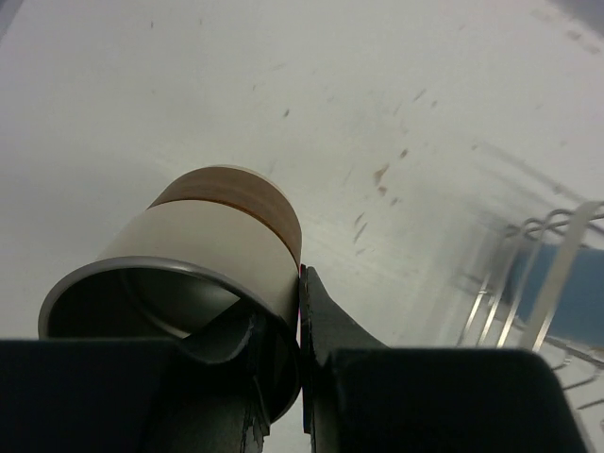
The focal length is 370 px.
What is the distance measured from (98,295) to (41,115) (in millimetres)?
210

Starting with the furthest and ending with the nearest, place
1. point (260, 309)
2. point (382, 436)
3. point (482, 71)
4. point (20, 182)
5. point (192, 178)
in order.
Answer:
point (482, 71), point (20, 182), point (192, 178), point (260, 309), point (382, 436)

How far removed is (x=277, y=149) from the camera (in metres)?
0.298

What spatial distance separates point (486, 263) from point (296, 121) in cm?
21.5

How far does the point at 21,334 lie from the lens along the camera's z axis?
0.264 meters

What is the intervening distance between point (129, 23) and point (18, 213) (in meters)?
0.163

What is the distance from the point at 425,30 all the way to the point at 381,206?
0.161m

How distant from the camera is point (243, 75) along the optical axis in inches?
11.48

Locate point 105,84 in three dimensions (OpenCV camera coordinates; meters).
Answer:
(-0.151, -0.108, 0.272)

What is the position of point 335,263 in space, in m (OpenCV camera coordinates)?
(0.023, 0.029, 0.310)

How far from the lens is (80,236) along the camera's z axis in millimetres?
271

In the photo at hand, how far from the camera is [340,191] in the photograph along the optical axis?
309 millimetres

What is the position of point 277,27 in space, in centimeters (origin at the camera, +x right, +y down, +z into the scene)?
(-2.4, -16.3, 29.6)

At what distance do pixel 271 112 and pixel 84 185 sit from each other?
152 mm

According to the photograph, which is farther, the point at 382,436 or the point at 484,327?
the point at 484,327

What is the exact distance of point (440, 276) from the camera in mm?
330

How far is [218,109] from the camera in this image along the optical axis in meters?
0.288

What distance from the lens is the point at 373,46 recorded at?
0.313 m

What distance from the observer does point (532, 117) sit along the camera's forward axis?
13.64 inches

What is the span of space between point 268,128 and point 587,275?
25.8cm

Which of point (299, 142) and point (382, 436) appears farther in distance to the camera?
point (299, 142)

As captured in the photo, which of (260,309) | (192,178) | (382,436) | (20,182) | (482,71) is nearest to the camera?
(382,436)

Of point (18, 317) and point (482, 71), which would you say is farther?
point (482, 71)
